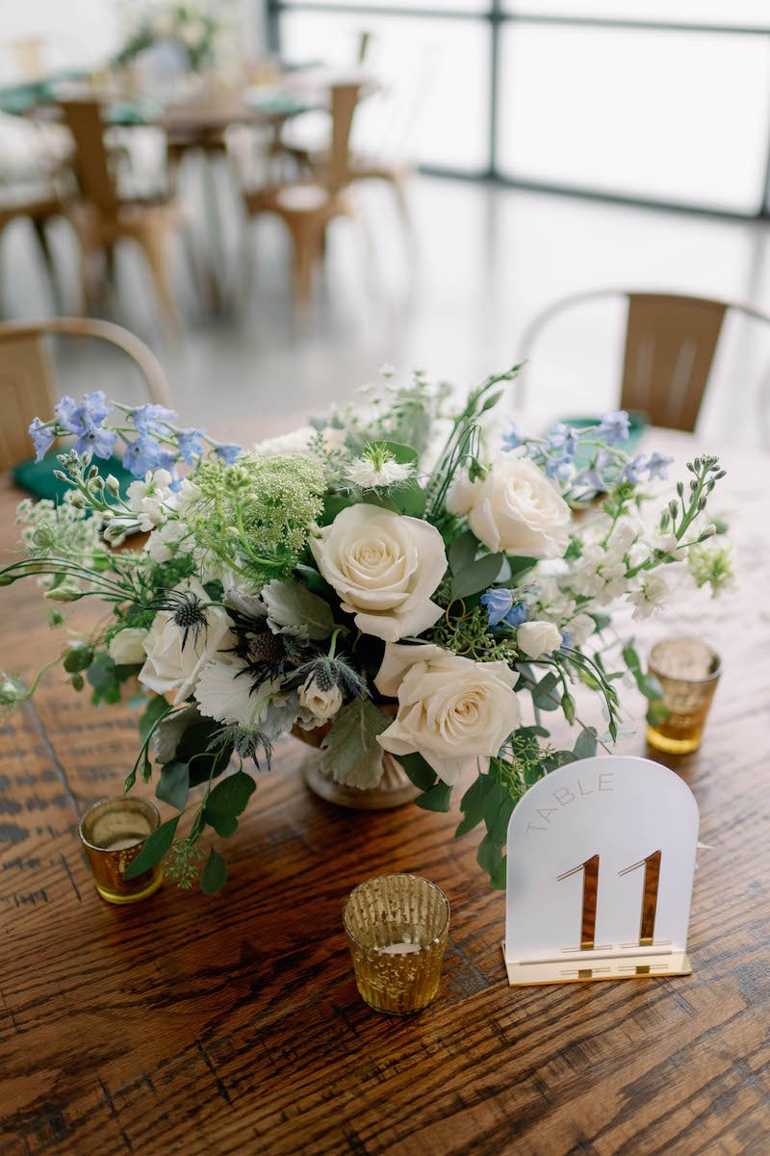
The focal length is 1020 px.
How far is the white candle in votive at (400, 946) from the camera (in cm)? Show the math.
Opposite edges: (381, 951), (420, 944)
Actual size ≈ 3.2 cm
Size in the image = √((420 - 381)² + (951 - 944)²) = 40 px
Distance = focal length · actual size / size in the image = 1020 · 3.2 / 40 = 81.6 cm
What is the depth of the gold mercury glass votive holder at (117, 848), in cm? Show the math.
Opposite edges: (119, 796), (119, 906)
Actual size ≈ 10.1 cm
Size in the image = 906 - 796 = 110 px
Distance = focal length · actual size / size in the image = 1020 · 10.1 / 110 = 93.7 cm
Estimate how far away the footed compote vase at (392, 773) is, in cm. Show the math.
Opposite edges: (291, 733), (416, 798)
Actual size ≈ 14.4 cm
Size in the image = √((416 - 291)² + (798 - 733)²) = 141 px
Distance = focal length · actual size / size in the image = 1020 · 14.4 / 141 = 104.2 cm
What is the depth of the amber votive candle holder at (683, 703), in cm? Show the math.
Opposite edges: (685, 636), (682, 755)
Actual size ≈ 12.9 cm
Size in the image = √((685 - 682)² + (755 - 636)²) = 119 px
Distance = focal length · actual size / size in the image = 1020 · 12.9 / 119 = 110.6 cm
